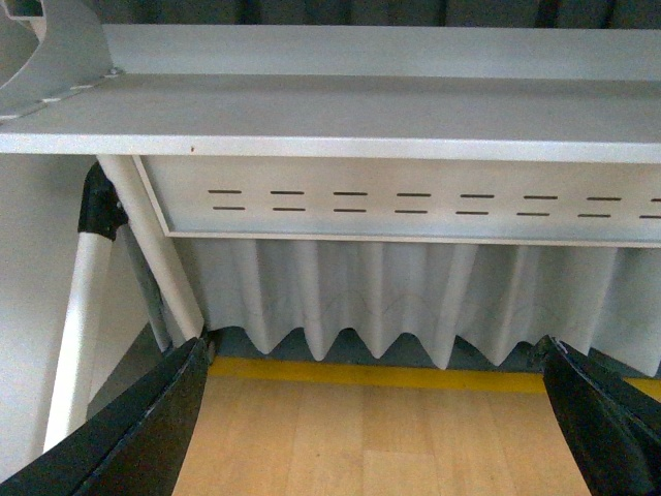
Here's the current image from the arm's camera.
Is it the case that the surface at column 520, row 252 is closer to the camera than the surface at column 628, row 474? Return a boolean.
false
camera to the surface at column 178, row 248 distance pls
approx. 27.9 in
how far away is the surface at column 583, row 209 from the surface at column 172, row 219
approx. 24.2 in
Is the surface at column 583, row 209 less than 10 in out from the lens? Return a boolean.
false
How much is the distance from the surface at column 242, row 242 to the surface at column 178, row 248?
approx. 5.3 in
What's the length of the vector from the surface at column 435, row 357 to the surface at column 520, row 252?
approx. 10.0 in
